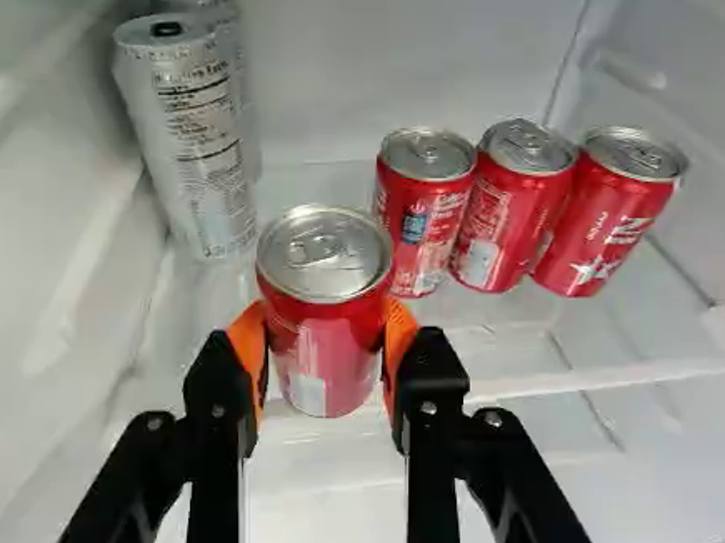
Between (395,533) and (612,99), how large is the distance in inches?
20.83

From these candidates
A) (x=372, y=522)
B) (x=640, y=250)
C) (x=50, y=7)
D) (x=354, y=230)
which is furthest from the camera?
(x=372, y=522)

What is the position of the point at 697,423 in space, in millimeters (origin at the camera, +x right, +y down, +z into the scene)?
(248, 113, 323)

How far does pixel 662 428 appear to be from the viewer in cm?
35.3

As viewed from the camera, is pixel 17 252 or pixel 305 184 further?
pixel 305 184

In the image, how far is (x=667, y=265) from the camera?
322mm

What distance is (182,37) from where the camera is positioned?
0.631 feet

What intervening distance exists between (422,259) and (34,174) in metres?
0.20

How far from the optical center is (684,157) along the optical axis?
0.766 ft

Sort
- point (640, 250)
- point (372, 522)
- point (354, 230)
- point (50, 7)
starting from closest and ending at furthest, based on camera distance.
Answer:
point (354, 230) < point (50, 7) < point (640, 250) < point (372, 522)

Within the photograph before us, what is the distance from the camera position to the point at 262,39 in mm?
318

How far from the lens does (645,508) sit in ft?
1.25

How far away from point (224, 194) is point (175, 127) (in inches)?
2.14

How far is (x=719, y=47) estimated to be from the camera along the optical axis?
10.49 inches

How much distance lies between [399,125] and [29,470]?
14.76 inches

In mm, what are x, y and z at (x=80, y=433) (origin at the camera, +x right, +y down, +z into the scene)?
(-135, 78, 183)

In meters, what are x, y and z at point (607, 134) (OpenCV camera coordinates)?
(0.144, -0.082, 0.245)

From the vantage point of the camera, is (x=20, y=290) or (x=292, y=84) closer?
(x=20, y=290)

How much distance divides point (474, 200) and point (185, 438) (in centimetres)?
19.6

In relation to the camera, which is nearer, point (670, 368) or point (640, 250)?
point (670, 368)

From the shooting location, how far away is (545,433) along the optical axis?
419 mm

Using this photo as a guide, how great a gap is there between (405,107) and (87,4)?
27.2cm

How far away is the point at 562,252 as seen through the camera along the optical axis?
27.0cm
